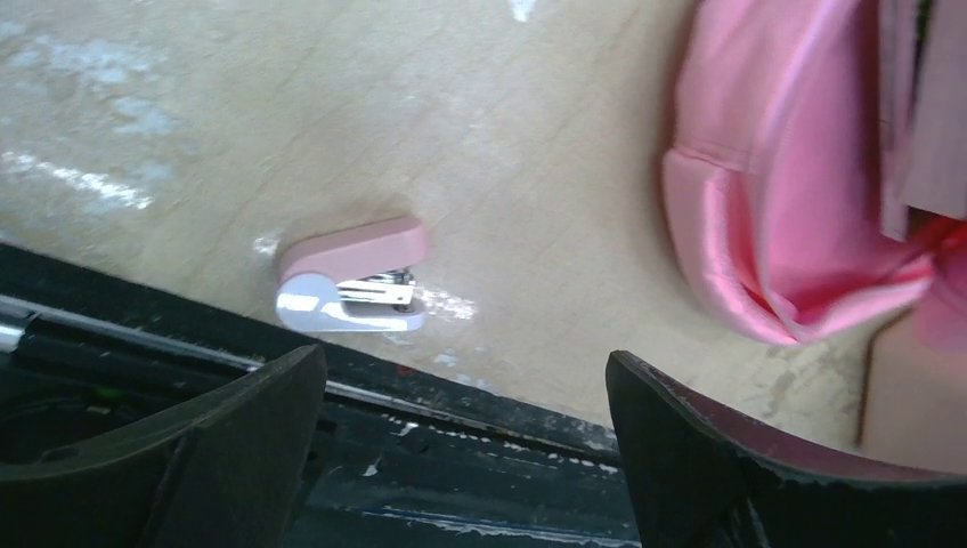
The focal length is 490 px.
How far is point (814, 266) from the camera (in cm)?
29.3
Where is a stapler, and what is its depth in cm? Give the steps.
Location: (347, 284)
Opposite edges: (279, 274), (411, 274)
Size in the image = 411 - 279 = 132 px
Actual size ≈ 5.5 cm
Distance from the camera = focal length · actual size / size in the image = 490 · 5.5 / 132 = 20.4 cm
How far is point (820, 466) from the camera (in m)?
0.07
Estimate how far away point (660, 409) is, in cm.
10.1
